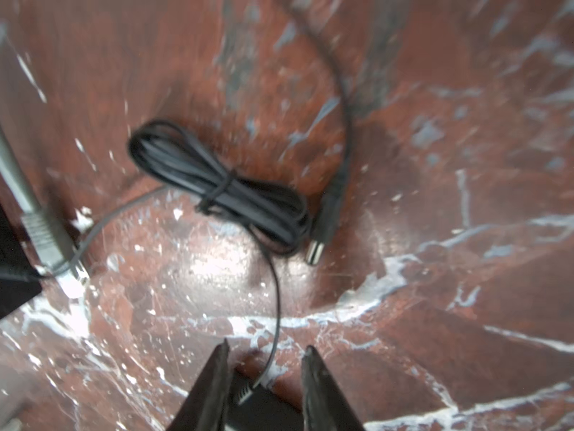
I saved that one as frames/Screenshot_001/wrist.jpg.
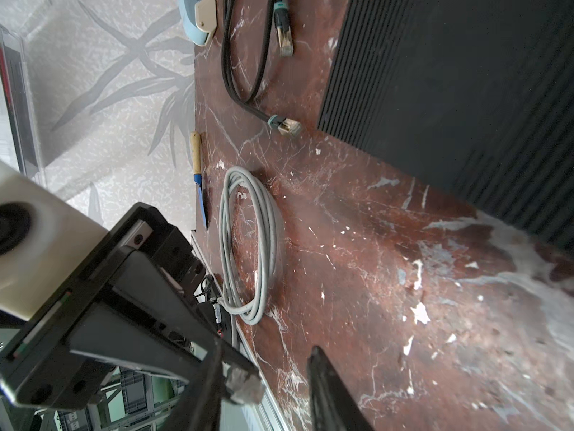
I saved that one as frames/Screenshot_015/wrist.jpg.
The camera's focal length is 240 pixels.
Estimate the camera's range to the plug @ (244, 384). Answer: The plug @ (244, 384) sits about 9.8 centimetres away.
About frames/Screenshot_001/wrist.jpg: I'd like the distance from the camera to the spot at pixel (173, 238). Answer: The spot at pixel (173, 238) sits about 10.4 centimetres away.
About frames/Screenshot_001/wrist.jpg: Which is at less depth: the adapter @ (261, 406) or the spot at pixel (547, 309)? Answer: It's the adapter @ (261, 406).
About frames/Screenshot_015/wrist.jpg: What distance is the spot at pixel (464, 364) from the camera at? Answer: Its depth is about 12.6 centimetres.
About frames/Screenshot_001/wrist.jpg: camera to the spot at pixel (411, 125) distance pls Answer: About 7.8 centimetres from the camera.
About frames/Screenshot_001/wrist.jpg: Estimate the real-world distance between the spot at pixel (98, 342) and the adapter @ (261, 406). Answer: Close to 14.0 centimetres.
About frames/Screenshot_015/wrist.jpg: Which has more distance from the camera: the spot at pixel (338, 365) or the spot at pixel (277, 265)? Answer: That's the spot at pixel (277, 265).
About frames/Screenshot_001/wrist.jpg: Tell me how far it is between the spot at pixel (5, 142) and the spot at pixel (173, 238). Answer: About 6.8 centimetres.
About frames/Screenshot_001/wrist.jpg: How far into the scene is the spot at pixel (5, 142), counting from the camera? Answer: It's roughly 8.0 centimetres from the lens.
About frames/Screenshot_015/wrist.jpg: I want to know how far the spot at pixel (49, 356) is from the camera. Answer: Somewhere near 9.3 centimetres.
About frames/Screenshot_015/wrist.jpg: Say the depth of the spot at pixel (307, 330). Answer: The depth is 23.6 centimetres.
